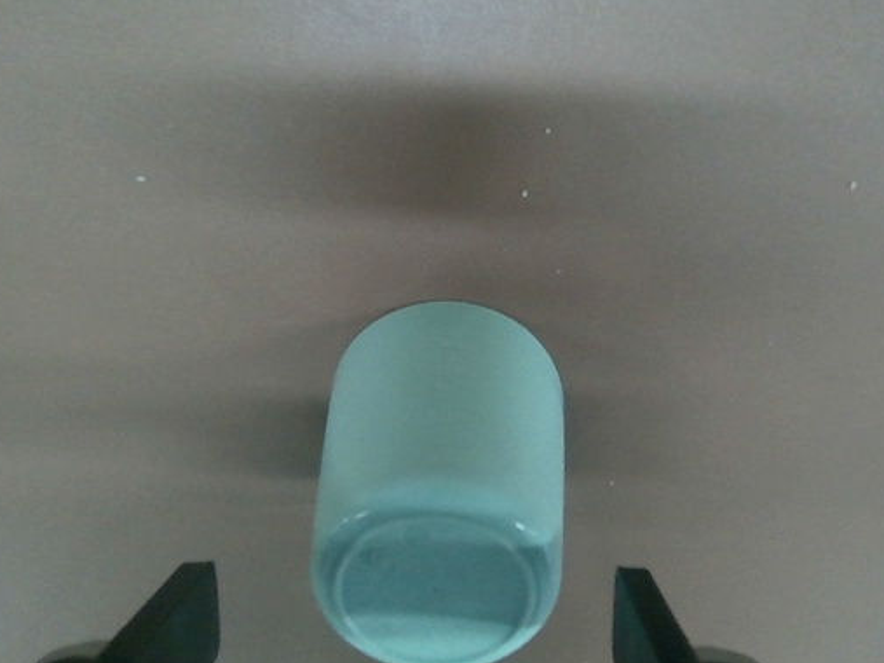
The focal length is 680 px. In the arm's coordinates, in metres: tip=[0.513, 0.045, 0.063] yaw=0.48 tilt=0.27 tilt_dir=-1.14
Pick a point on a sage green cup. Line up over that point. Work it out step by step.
Sage green cup: pixel (442, 494)
Going straight down, the gripper lands at: (421, 583)
Gap right in the picture ≈ 0.006 m
Gap up in the picture ≈ 0.033 m
Picture right, in the arm's axes = (cos(yaw), sin(yaw)) = (cos(0.48), sin(0.48)) = (0.887, 0.462)
Picture up, in the arm's axes = (-sin(yaw), cos(yaw)) = (-0.462, 0.887)
Move = gap right × picture right + gap up × picture up = 0.006 × (0.887, 0.462) + 0.033 × (-0.462, 0.887) = (-0.010, 0.032) m
Goal = tip + move = (0.513, 0.045) + (-0.010, 0.032) = (0.503, 0.077) m
Distance to move = √((-0.010)² + 0.032²) = 0.034 m
Lined up before moving (within 0.02 m)? 0.034 ≥ 0.02, so no
